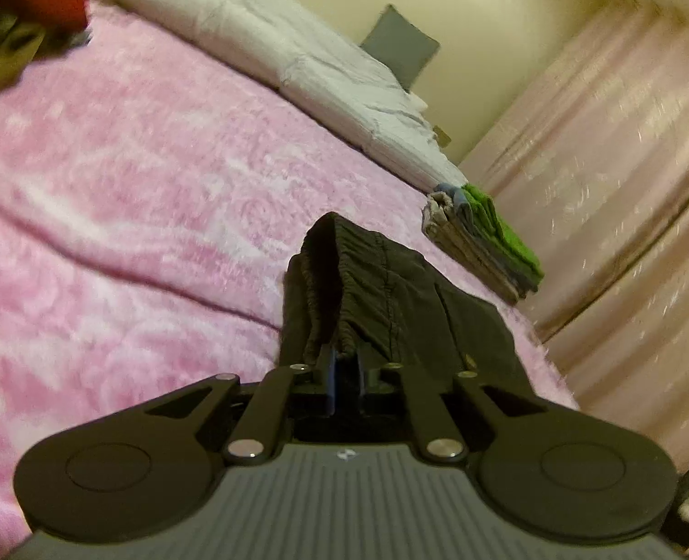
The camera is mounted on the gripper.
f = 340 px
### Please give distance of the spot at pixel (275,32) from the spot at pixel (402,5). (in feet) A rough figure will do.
The 3D distance between the spot at pixel (275,32) and the spot at pixel (402,5) comes to 4 feet.

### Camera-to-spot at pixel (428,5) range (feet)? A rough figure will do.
The z-distance from the camera to the spot at pixel (428,5) is 5 feet.

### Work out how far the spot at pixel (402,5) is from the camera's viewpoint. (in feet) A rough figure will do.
Seen from the camera, the spot at pixel (402,5) lies at a depth of 5 feet.

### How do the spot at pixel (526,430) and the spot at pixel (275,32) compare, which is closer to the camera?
The spot at pixel (526,430) and the spot at pixel (275,32) differ in depth, and the closer of them is the spot at pixel (526,430).

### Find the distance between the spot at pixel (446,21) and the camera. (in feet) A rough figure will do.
Relative to the camera, the spot at pixel (446,21) sits at a depth of 5 feet.

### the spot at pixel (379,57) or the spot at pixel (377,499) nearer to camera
Of the spot at pixel (379,57) and the spot at pixel (377,499), the lower depth value goes to the spot at pixel (377,499).

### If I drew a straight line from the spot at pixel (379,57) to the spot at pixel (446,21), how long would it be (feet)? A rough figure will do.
In the real scene, the spot at pixel (379,57) and the spot at pixel (446,21) are separated by 2 feet, point to point.

